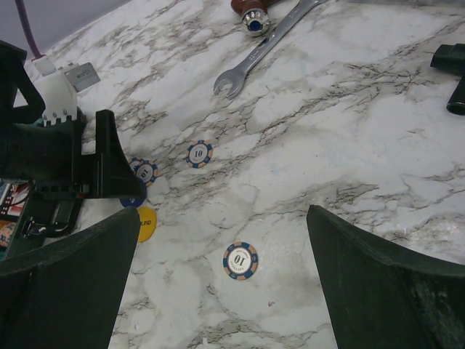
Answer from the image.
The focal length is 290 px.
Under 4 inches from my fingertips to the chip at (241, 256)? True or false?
False
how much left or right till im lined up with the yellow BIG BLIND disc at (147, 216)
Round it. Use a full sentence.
Relative to the jaws, the side-to-side position of the yellow BIG BLIND disc at (147, 216) is 11 centimeters to the left.
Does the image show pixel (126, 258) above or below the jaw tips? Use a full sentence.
Pixel (126, 258) appears below the jaw tips in the image.
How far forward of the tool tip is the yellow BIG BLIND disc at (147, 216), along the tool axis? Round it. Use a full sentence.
The forward distance from the fingertips along the approach axis to the yellow BIG BLIND disc at (147, 216) is 13 centimeters.
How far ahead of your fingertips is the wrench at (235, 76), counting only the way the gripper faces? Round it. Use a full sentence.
In the pointing direction, the distance still to close between the jaws and the wrench at (235, 76) is 28 centimeters.
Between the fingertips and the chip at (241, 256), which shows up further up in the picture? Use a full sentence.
In the picture, the fingertips appear further up.
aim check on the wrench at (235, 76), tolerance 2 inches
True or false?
False
